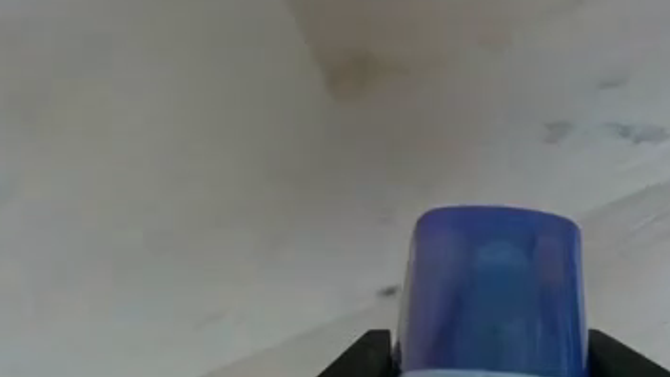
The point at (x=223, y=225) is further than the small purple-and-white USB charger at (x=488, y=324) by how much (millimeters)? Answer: 39
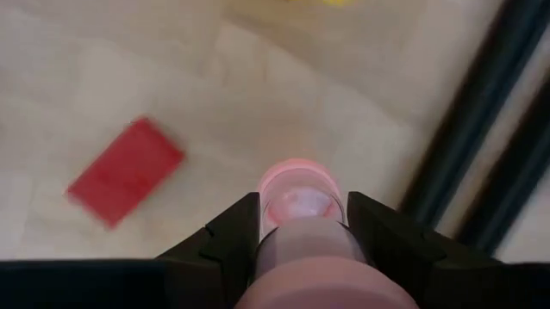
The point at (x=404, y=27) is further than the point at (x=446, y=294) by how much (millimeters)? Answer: 106
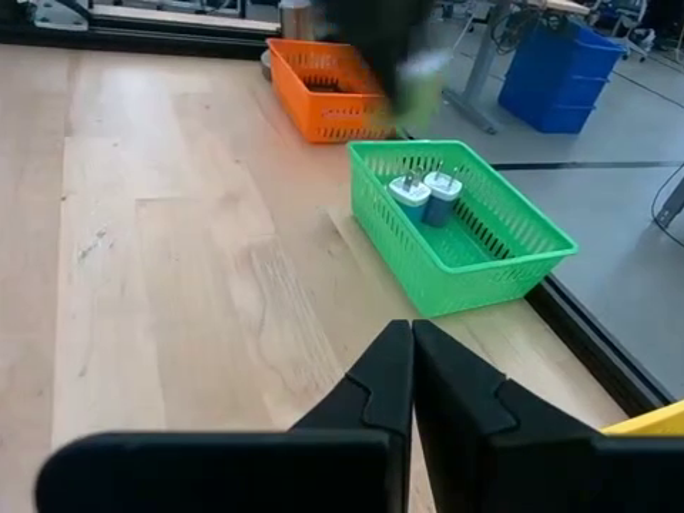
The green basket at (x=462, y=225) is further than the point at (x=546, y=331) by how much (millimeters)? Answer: 73
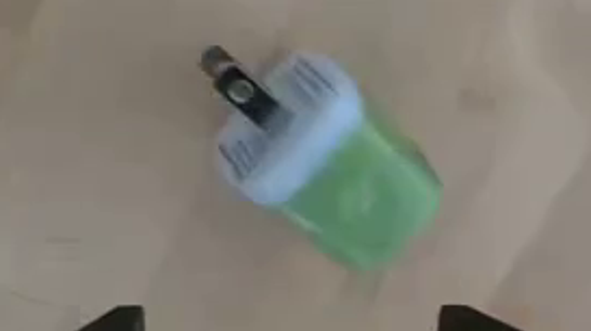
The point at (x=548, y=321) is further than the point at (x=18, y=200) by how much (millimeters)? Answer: 76
